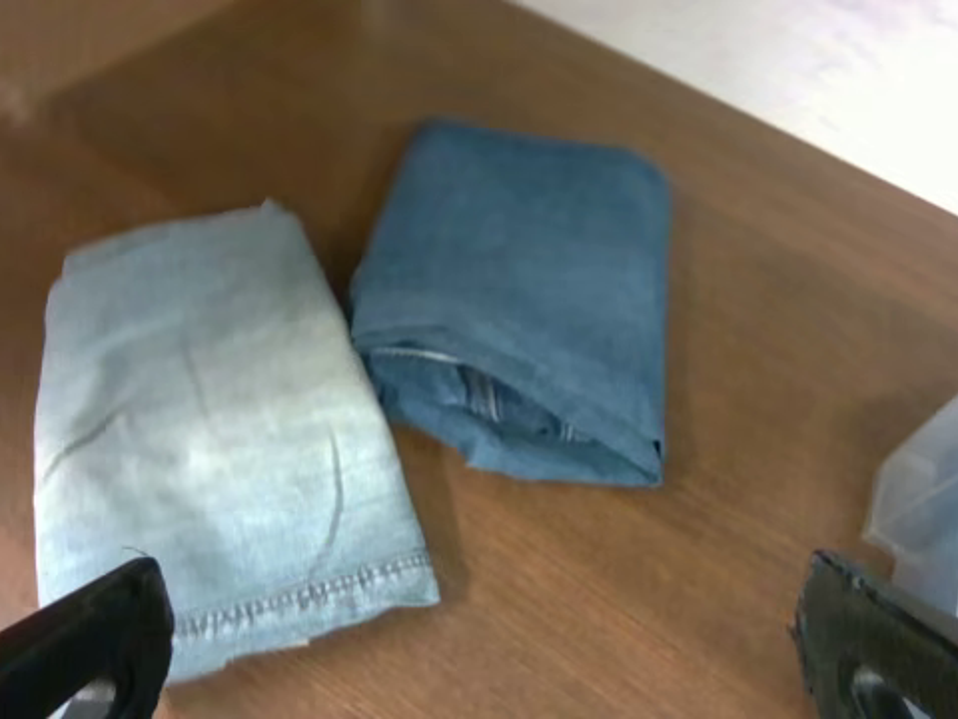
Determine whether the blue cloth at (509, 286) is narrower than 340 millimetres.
Yes.
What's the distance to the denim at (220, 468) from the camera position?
About 302 millimetres.
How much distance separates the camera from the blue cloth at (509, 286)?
About 367 millimetres.
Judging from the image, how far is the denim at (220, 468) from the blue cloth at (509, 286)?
About 178 millimetres.
